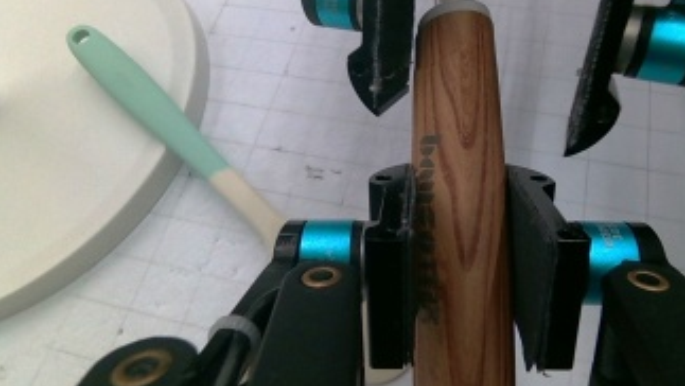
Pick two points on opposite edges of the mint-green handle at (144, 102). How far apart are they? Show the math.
True size ≈ 1.7 cm
Opposite edges: (131, 116), (159, 88)
Apparent size = √((159 - 131)² + (116 - 88)²) = 40 px
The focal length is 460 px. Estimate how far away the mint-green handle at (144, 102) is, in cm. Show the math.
Distance from the camera = focal length · true size / apparent size = 460 · 1.7 / 40 = 19.6 cm
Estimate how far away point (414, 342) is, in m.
0.076
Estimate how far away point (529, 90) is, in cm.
20.7
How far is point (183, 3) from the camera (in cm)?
22.9
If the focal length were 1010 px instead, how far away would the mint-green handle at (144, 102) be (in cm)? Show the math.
Distance from the camera = focal length · true size / apparent size = 1010 · 1.7 / 40 = 42.9 cm
